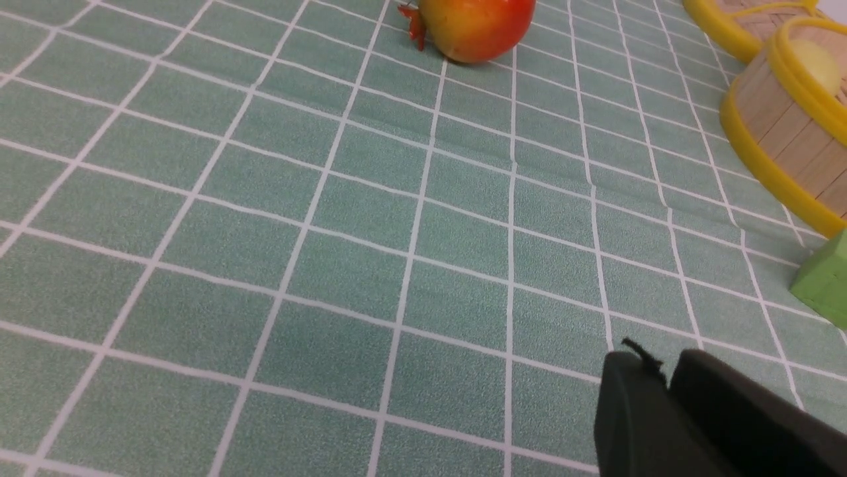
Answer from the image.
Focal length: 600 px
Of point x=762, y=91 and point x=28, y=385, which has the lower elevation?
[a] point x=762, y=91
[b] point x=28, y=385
b
